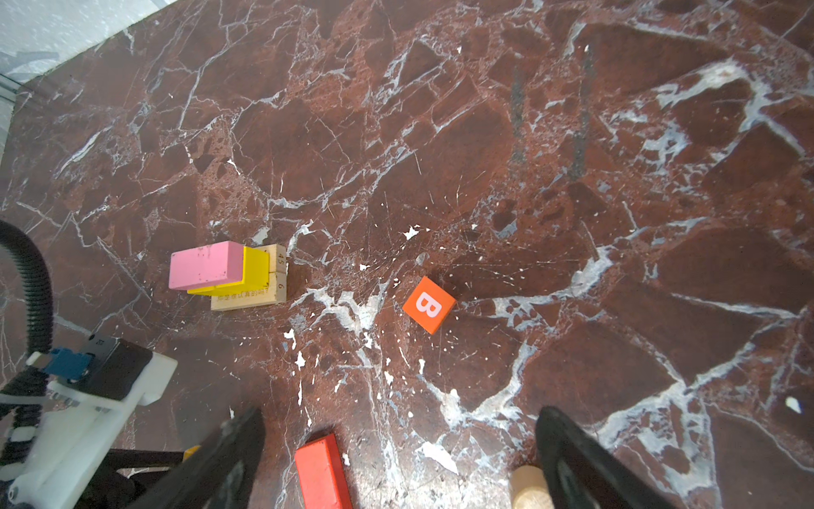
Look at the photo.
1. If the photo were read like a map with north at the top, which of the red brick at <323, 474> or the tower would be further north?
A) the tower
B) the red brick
A
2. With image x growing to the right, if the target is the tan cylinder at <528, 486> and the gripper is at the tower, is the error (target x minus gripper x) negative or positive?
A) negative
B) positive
B
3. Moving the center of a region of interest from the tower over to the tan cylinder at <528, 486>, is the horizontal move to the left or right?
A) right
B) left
A
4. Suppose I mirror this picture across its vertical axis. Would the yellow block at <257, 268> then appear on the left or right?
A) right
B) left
A
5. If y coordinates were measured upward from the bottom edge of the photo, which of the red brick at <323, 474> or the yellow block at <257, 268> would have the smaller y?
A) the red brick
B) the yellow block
A
